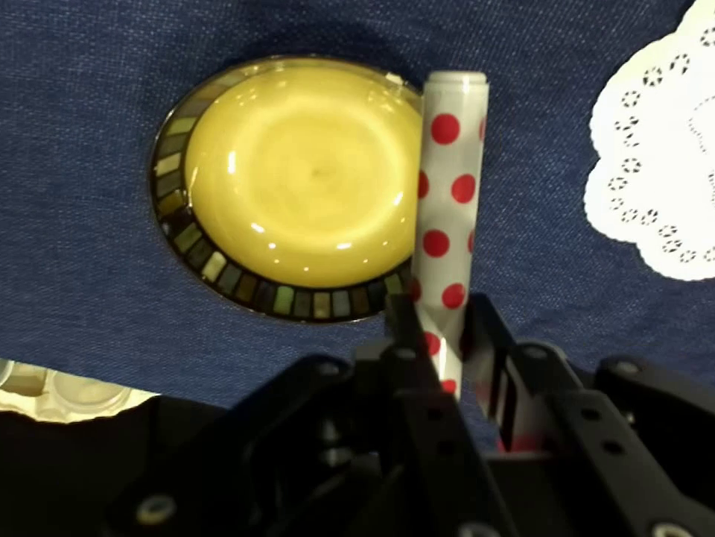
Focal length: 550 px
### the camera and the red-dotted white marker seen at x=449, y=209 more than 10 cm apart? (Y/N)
Y.

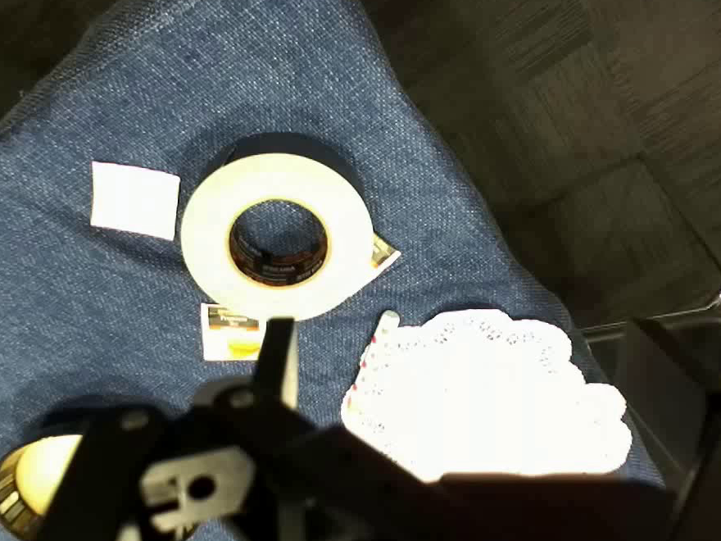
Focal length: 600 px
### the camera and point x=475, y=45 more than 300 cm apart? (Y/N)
N.

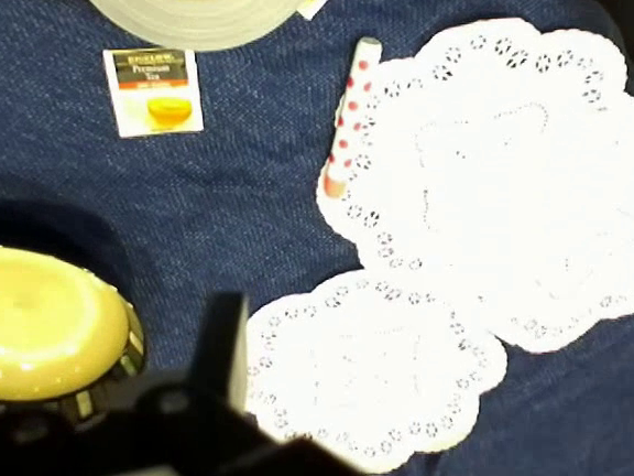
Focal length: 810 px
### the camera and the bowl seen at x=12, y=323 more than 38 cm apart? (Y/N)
Y.

